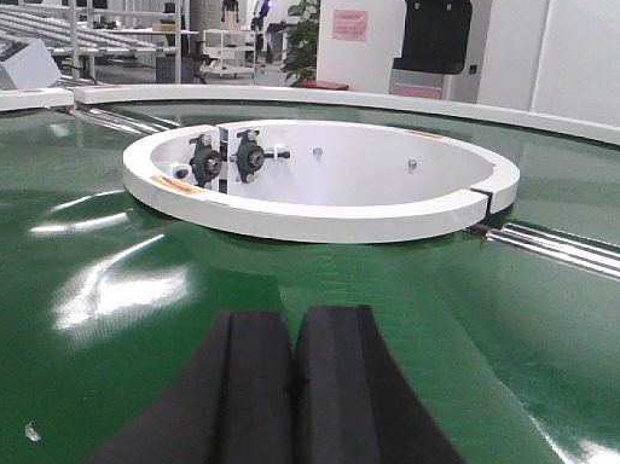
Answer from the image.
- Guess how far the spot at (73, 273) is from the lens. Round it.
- 56 centimetres, roughly.
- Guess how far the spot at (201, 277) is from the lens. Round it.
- 57 centimetres, roughly.
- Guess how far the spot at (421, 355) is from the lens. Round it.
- 47 centimetres, roughly.
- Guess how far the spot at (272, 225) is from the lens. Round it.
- 66 centimetres, roughly.
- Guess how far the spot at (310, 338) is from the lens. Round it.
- 10 centimetres, roughly.
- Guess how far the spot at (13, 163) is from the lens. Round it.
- 90 centimetres, roughly.
